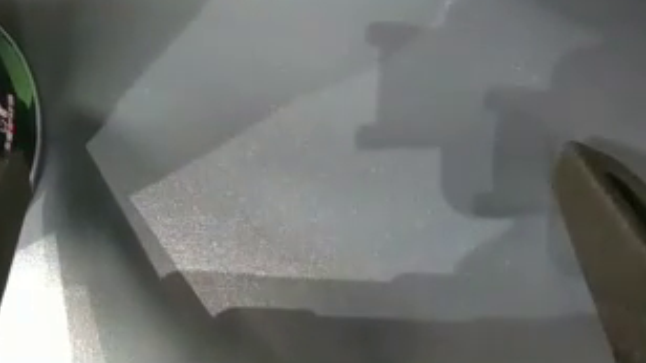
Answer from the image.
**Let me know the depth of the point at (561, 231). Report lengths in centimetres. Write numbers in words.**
Thirteen centimetres.

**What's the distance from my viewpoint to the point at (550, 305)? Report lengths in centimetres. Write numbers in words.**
Twelve centimetres.

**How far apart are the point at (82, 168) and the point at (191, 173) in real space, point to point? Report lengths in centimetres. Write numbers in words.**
Two centimetres.

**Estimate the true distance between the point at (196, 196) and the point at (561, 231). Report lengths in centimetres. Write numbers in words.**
Seven centimetres.

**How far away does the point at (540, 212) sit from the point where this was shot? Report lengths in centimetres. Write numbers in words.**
Thirteen centimetres.

